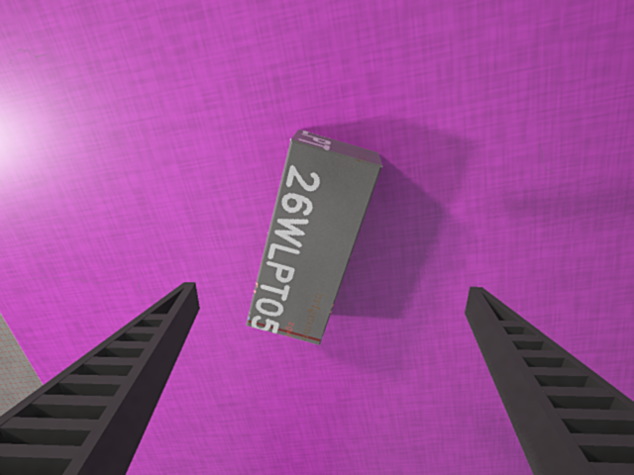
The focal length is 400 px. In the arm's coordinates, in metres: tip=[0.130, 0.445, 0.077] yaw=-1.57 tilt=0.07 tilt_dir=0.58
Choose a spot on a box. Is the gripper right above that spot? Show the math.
Box: at (312, 235)
Spot straight below the gripper: (335, 241)
Error right in the picture ≈ -0.009 m
Error up in the picture ≈ 0.003 m
Picture right, in the arm's axes = (cos(yaw), sin(yaw)) = (cos(-1.57), sin(-1.57)) = (0.001, -1.000)
Picture up, in the arm's axes = (-sin(yaw), cos(yaw)) = (1.000, 0.001)
Move = error right × picture right + error up × picture up = -0.009 × (0.001, -1.000) + 0.003 × (1.000, 0.001) = (0.003, 0.009) m
Target = tip + move = (0.130, 0.445) + (0.003, 0.009) = (0.133, 0.454) m
Distance to move = √(0.003² + 0.009²) = 0.009 m
Lined up (within 0.02 m)? 0.009 < 0.02, so yes
